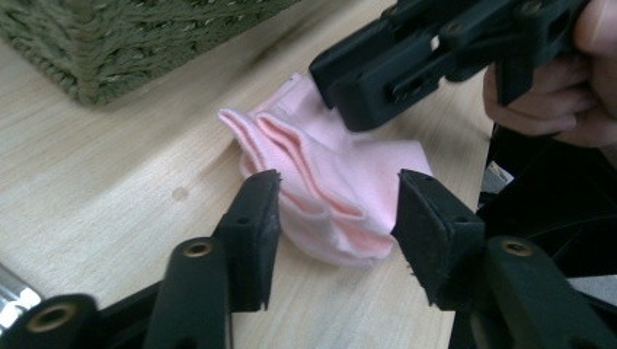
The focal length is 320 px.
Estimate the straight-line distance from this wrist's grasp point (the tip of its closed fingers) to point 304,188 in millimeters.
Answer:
14

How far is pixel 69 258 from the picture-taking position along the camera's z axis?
4.09 inches

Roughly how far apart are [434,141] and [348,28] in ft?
0.368

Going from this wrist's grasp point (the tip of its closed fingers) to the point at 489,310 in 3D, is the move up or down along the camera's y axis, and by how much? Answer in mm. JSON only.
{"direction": "down", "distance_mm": 21}

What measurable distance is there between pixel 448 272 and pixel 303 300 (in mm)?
80

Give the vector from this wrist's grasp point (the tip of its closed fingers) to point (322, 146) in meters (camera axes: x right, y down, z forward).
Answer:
(-0.004, -0.020, 0.029)

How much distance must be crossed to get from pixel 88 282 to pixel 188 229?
0.036 m

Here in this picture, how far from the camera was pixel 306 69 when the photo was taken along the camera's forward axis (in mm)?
204

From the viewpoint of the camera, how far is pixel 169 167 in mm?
133

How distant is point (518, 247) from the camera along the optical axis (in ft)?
0.221

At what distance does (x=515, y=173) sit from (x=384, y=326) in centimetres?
32.3

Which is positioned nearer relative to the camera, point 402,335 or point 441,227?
point 441,227

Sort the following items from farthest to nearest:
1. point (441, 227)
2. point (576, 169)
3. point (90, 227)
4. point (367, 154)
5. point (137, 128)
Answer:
point (576, 169) → point (367, 154) → point (137, 128) → point (90, 227) → point (441, 227)

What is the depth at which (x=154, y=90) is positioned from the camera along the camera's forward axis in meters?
0.145

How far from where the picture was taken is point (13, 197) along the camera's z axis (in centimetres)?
10.4

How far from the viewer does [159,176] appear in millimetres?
130

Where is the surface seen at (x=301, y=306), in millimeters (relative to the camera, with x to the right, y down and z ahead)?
(-3, 56, 135)

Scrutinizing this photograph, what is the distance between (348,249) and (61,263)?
0.344ft

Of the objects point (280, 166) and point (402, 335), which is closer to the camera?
point (280, 166)

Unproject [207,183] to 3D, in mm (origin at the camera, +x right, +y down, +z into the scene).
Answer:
(-45, 4, 138)

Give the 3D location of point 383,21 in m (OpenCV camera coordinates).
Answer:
(0.033, -0.068, 0.140)

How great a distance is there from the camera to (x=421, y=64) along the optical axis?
115 millimetres

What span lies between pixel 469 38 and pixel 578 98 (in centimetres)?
8.1

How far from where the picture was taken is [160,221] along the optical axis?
0.402 ft

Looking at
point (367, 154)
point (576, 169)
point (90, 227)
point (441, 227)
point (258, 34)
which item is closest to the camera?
point (441, 227)

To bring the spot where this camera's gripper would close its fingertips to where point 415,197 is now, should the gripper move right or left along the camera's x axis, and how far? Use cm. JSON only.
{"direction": "right", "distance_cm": 1.9}

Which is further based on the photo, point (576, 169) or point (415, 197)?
point (576, 169)
